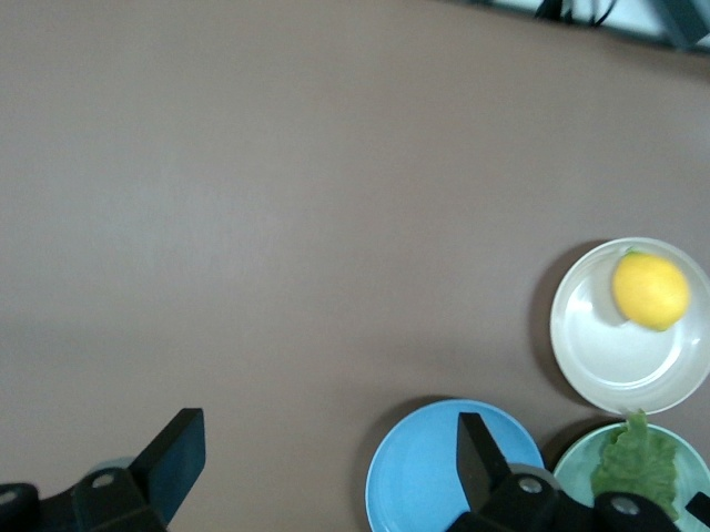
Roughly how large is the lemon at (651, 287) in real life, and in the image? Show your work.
True size ≈ 7.6 cm
Edge pixels: (634, 321), (666, 258)
Size in pixels = √((666 - 634)² + (321 - 258)²) = 71 px
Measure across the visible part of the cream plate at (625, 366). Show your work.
True size ≈ 19.6 cm
Edge pixels: (630, 238), (630, 411)
Size in pixels = 411 - 238 = 173 px
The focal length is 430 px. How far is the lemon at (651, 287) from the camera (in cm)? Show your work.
Depth = focal length × true size / size in pixels = 430 × 7.6 / 71 = 46.0 cm
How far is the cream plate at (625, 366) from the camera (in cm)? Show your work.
Depth = focal length × true size / size in pixels = 430 × 19.6 / 173 = 48.7 cm
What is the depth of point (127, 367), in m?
0.46
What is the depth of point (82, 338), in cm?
45.8
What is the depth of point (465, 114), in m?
0.49
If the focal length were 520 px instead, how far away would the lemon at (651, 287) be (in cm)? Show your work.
Depth = focal length × true size / size in pixels = 520 × 7.6 / 71 = 55.7 cm
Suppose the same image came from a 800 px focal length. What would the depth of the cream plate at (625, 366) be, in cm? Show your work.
Depth = focal length × true size / size in pixels = 800 × 19.6 / 173 = 90.6 cm
